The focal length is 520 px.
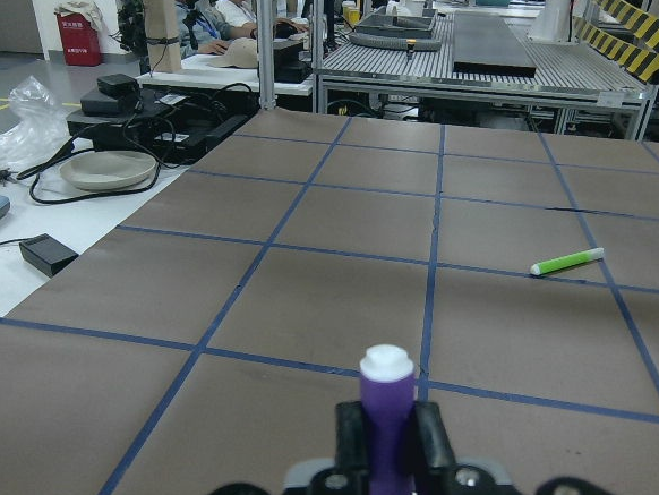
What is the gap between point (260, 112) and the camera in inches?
54.17

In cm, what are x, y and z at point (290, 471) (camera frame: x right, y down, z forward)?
(-3.2, 18.3, 43.0)

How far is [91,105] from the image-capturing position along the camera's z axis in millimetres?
1195

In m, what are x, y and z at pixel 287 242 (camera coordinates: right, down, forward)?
(-0.062, -0.007, 0.771)

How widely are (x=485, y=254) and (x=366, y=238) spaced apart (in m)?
0.175

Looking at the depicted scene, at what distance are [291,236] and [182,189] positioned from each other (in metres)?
0.260

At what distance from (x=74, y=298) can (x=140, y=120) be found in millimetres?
652

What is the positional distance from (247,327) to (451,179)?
569 mm

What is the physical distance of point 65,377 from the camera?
522 millimetres

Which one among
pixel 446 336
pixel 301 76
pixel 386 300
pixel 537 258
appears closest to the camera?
pixel 446 336

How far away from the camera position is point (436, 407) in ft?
0.502

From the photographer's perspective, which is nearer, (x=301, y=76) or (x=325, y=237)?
(x=325, y=237)

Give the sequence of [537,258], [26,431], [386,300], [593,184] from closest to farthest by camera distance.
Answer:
[26,431]
[386,300]
[537,258]
[593,184]

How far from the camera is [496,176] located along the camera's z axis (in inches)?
40.46

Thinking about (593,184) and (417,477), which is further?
(593,184)

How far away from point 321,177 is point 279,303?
0.417m

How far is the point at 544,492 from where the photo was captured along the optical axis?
106 mm

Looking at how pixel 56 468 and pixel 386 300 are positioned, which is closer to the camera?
pixel 56 468

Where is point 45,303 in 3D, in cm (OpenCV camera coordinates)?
(-33.5, 6.6, 63.0)

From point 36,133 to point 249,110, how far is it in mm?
519

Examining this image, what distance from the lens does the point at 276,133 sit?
1.228m

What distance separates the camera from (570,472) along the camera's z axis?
0.432m

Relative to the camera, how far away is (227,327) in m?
0.593
